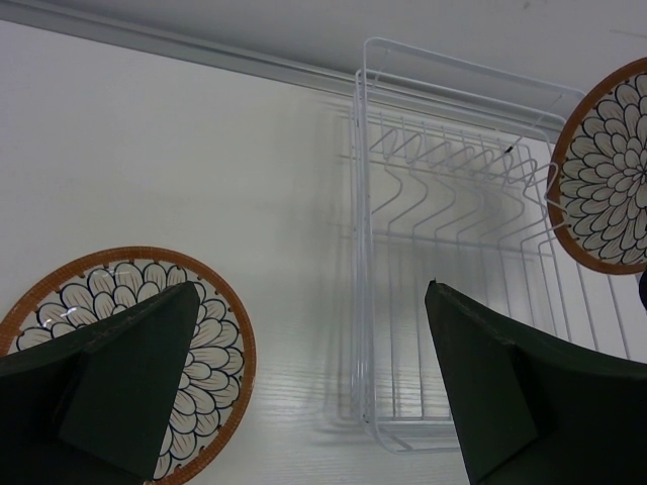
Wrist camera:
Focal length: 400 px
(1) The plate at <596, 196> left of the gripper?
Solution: No.
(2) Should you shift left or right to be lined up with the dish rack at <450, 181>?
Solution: Right.
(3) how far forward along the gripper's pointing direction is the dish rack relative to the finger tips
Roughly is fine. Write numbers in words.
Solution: Thirty-three centimetres.
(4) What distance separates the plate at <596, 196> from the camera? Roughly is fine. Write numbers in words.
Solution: Thirty-nine centimetres.
